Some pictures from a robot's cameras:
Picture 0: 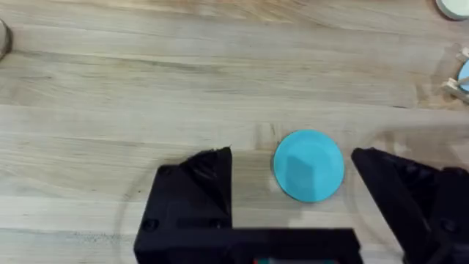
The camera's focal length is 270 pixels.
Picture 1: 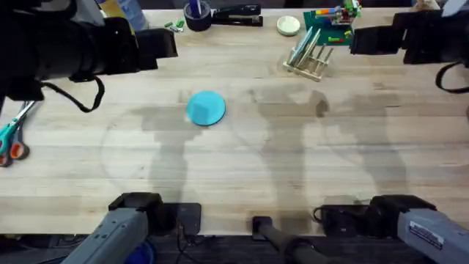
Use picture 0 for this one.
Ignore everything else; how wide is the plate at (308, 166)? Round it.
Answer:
0.12 m wide.
